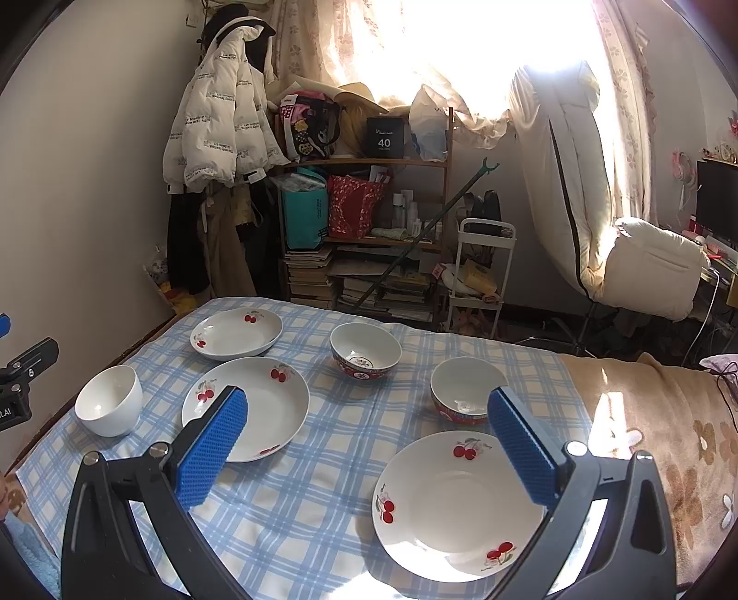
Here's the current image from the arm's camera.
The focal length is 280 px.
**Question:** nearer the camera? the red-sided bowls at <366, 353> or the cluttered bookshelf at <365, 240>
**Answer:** The red-sided bowls.

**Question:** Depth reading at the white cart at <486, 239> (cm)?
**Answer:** 82.8 cm.

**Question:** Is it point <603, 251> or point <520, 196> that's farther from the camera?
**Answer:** Point <520, 196>.

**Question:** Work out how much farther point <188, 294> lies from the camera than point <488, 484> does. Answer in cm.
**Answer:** 82.6 cm.

